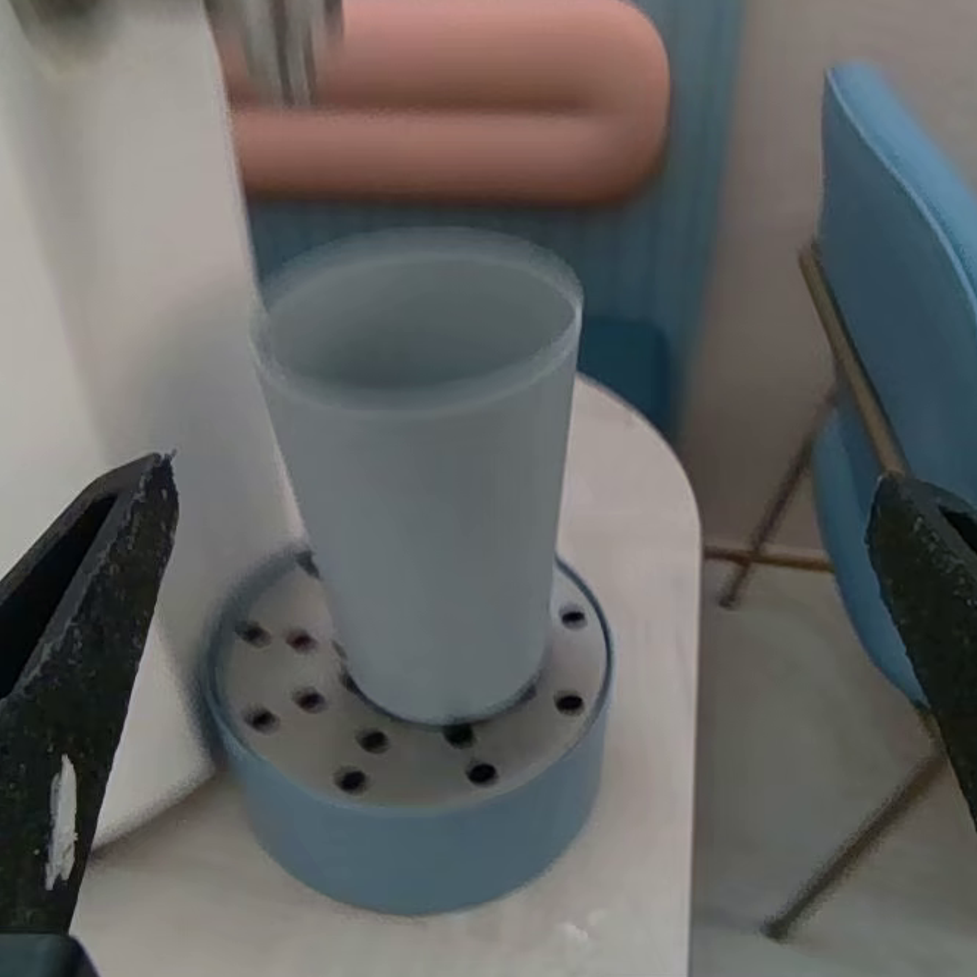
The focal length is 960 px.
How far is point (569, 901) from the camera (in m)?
0.29
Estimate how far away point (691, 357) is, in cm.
129.9
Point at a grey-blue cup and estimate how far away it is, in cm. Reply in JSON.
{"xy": [417, 332], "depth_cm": 27.6}
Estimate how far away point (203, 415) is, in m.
0.28
